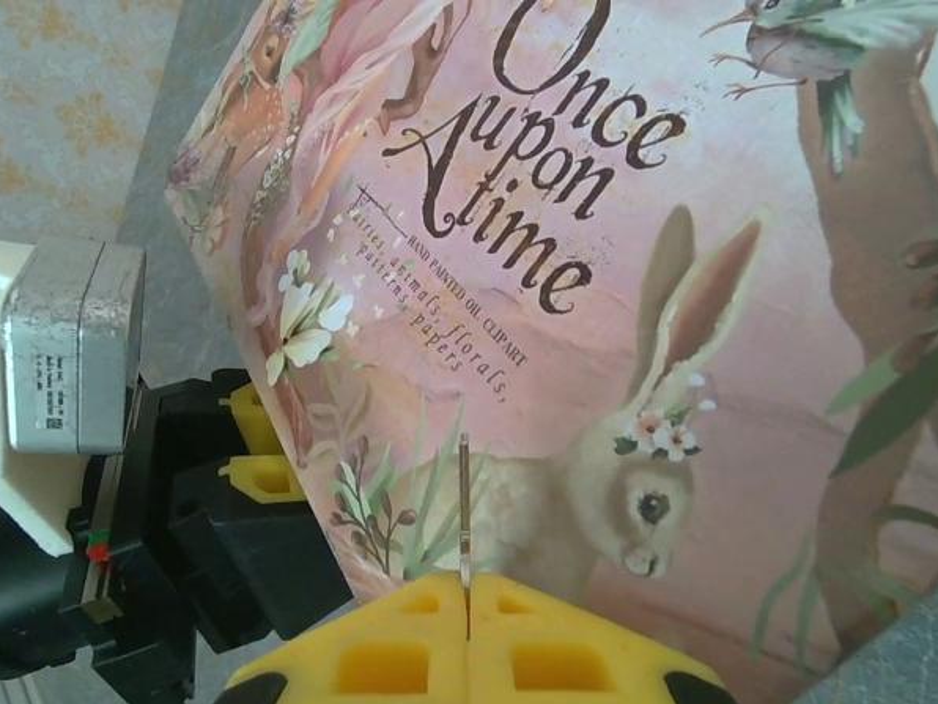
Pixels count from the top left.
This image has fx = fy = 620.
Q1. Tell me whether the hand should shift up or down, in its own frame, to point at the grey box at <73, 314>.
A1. up

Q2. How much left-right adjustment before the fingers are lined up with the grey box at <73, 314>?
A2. 85 mm left

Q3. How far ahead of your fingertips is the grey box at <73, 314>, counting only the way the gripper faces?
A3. 54 mm

